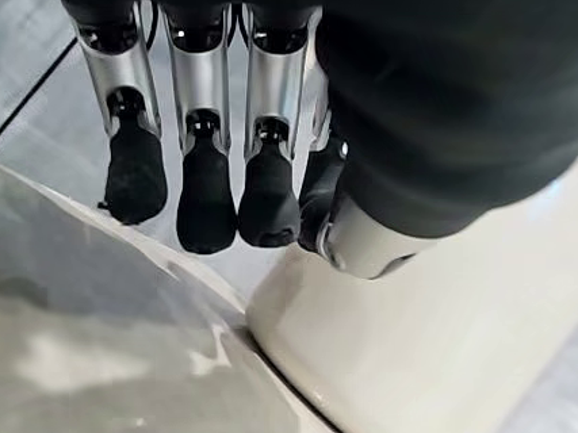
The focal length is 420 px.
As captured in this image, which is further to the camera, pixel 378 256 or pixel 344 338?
pixel 344 338

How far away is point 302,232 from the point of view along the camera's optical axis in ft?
0.44

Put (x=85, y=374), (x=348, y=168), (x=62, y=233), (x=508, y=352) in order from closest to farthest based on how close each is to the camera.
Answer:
(x=85, y=374) → (x=348, y=168) → (x=62, y=233) → (x=508, y=352)

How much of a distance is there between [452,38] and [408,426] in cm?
11.4

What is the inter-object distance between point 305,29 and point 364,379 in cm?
10.5

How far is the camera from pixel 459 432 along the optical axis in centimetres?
13.5

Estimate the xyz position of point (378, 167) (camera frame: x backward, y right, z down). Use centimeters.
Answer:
(-7.5, 1.5, -0.9)

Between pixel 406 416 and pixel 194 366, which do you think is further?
pixel 406 416

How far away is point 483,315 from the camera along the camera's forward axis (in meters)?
0.13

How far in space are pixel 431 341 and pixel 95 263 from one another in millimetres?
99

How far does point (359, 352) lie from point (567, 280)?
6.8cm

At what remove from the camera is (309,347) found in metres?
0.13

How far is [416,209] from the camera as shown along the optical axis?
0.08 m

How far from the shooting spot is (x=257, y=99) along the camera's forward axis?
0.483ft

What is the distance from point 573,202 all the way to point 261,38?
114mm

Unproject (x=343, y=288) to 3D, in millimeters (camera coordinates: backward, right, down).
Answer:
(-134, 17, 22)

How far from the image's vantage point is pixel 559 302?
0.447ft

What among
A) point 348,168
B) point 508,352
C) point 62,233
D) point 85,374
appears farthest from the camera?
point 508,352

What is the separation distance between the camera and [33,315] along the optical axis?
0.07 meters

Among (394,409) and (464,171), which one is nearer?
(464,171)

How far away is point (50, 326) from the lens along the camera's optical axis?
0.220 ft

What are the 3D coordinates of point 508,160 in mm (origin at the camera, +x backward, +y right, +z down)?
(-64, 32, -8)

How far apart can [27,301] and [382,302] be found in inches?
3.82
